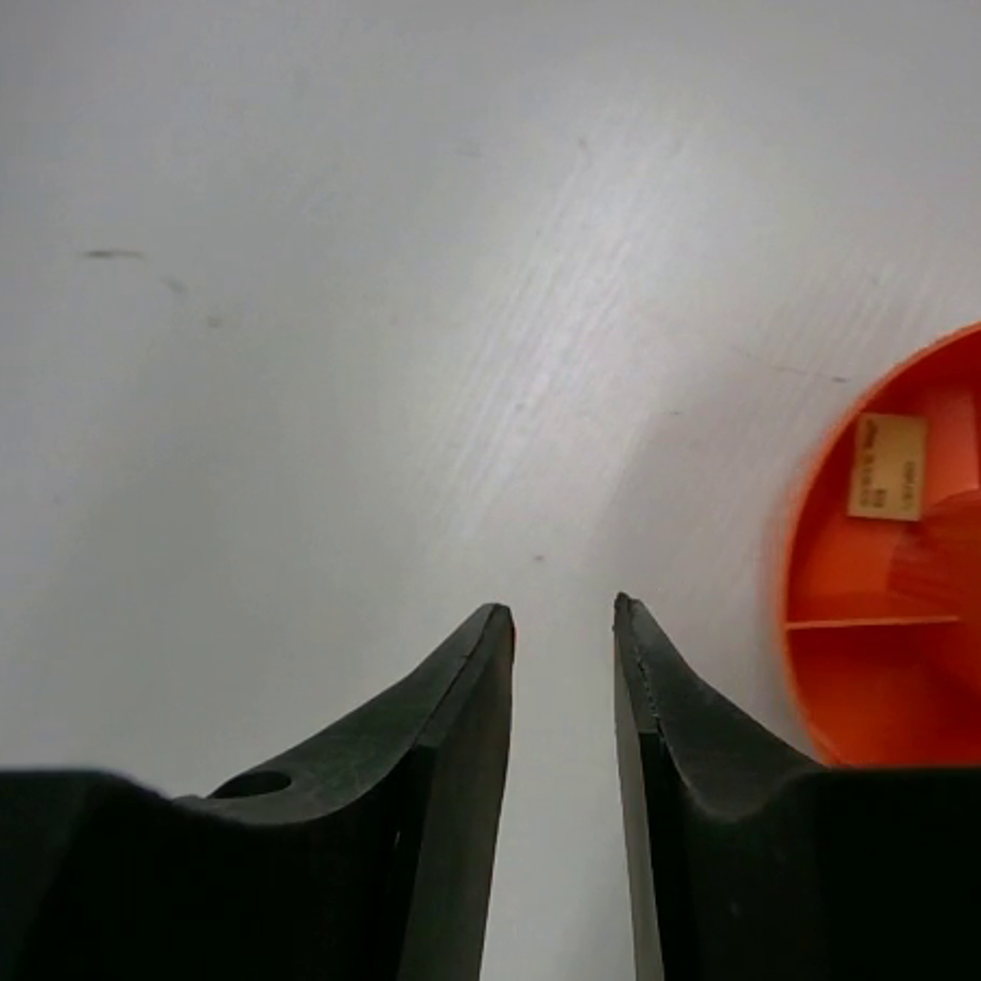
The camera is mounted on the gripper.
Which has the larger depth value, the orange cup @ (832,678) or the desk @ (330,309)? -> the desk
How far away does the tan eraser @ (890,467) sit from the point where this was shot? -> approximately 26.0 centimeters
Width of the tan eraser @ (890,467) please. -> approximately 2.2 centimeters
